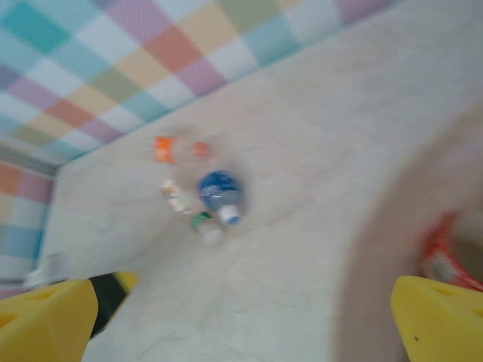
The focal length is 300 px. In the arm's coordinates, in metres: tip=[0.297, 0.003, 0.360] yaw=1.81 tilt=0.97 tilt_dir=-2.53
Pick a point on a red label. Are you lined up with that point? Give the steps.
Red label: at (445, 256)
Going straight down, the gripper lands at: (374, 306)
Offset right in the picture ≈ 0.073 m
Offset up in the picture ≈ 0.030 m
Picture right, in the arm's axes = (cos(yaw), sin(yaw)) = (cos(1.81), sin(1.81)) = (-0.237, 0.972)
Picture up, in the arm's axes = (-sin(yaw), cos(yaw)) = (-0.972, -0.237)
Move = offset right × picture right + offset up × picture up = 0.073 × (-0.237, 0.972) + 0.030 × (-0.972, -0.237) = (-0.046, 0.064) m
New position = tip + move = (0.297, 0.003) + (-0.046, 0.064) = (0.251, 0.067) m
Length of the move = √((-0.046)² + 0.064²) = 0.079 m
Lined up (within 0.02 m)? 0.079 ≥ 0.02, so no
